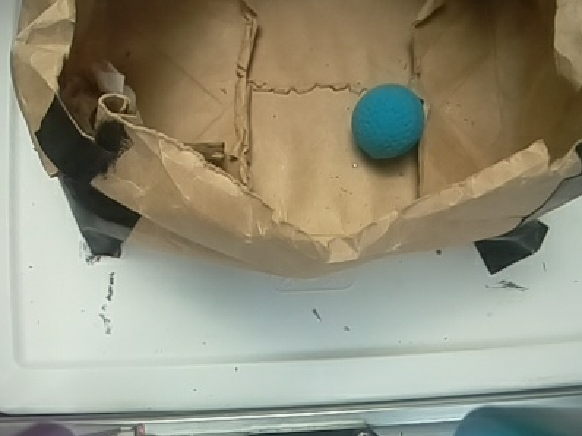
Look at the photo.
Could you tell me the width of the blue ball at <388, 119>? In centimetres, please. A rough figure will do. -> 4 centimetres or so.
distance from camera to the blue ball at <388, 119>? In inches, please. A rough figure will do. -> About 10 inches from the camera.
